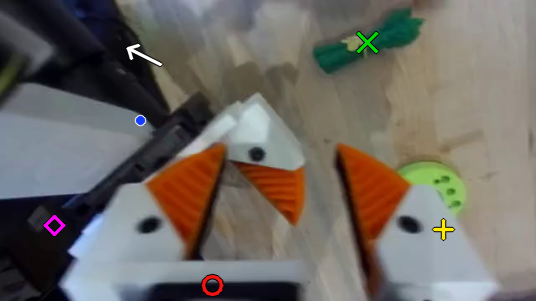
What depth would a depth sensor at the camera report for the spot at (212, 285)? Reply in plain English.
Roughly 9.2 centimeters.
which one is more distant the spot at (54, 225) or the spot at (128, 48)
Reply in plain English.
The spot at (54, 225).
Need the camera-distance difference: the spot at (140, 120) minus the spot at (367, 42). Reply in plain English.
-11.5 centimeters.
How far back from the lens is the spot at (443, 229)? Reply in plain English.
Close to 11.1 centimeters.
